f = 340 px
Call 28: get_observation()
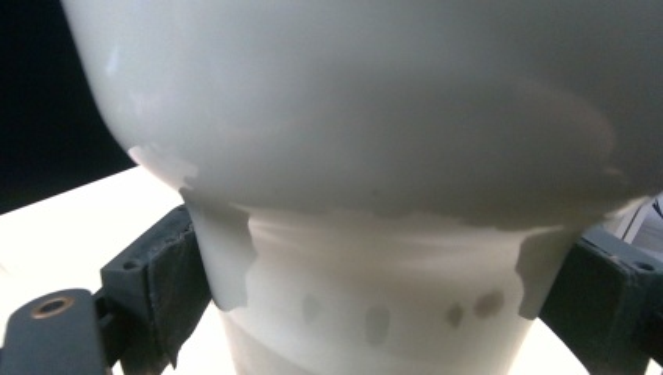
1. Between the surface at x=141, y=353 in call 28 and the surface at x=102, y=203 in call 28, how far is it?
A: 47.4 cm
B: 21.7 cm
A
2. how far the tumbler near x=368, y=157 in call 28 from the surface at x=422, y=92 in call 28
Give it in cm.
1.0 cm
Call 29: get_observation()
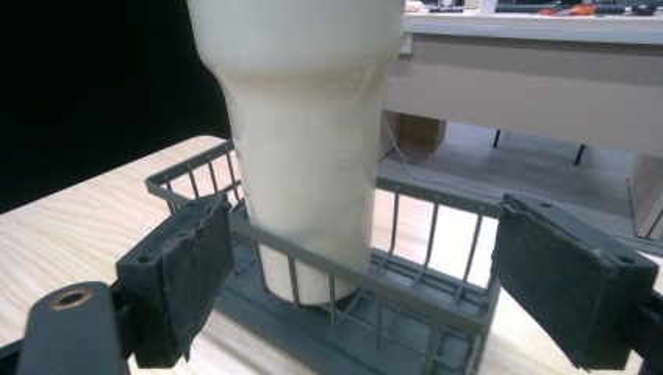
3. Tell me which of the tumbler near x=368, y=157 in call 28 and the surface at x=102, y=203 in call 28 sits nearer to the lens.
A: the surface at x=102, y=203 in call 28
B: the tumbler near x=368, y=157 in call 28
B
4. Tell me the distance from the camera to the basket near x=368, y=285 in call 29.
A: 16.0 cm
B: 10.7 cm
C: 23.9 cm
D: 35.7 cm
A
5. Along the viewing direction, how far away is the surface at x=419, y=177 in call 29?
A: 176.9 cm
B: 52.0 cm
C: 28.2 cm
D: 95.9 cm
A
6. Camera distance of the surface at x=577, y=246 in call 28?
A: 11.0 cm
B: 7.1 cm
B
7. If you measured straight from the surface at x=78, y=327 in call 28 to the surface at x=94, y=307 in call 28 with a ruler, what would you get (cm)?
0.6 cm
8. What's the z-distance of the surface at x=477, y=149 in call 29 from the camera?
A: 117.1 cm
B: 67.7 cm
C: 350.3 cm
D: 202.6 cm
D
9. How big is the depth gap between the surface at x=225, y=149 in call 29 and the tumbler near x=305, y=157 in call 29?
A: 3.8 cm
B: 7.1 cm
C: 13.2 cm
C
